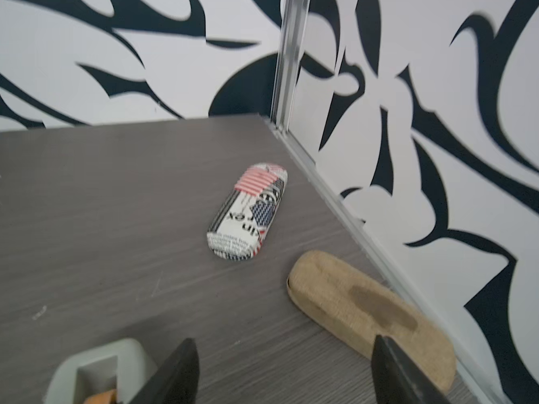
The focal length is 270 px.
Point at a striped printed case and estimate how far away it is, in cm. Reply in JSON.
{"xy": [250, 211], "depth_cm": 30.9}
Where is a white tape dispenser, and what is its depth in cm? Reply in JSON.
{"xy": [86, 381], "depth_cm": 17.0}
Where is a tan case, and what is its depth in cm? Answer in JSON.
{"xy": [338, 297], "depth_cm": 25.5}
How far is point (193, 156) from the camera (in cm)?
44.1
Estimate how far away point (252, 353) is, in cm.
24.0
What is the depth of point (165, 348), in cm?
23.0
